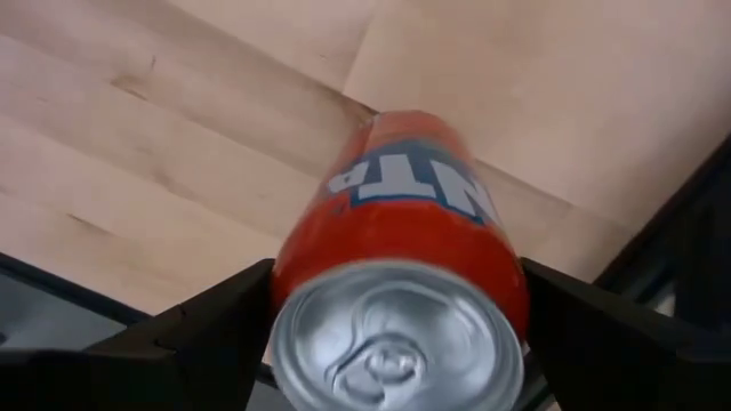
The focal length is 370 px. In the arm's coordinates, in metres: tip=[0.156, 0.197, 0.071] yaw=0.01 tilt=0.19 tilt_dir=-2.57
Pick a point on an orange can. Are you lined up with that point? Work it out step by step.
Orange can: at (399, 263)
Going straight down, the gripper lands at: (399, 270)
Gap right in the picture: about 0.001 m
Gap up in the picture: about 0.022 m
Picture right, in the arm's axes = (cos(yaw), sin(yaw)) = (cos(0.01), sin(0.01)) = (1.000, 0.010)
Picture up, in the arm's axes = (-sin(yaw), cos(yaw)) = (-0.010, 1.000)
Move = gap right * picture right + gap up * picture up = 0.001 * (1.000, 0.010) + 0.022 * (-0.010, 1.000) = (0.001, 0.022) m
Target = tip + move = (0.156, 0.197) + (0.001, 0.022) = (0.157, 0.219) m
Length of the move = sqrt(0.001^2 + 0.022^2) = 0.022 m
Lined up (within 0.02 m)? 0.022 >= 0.02, so no
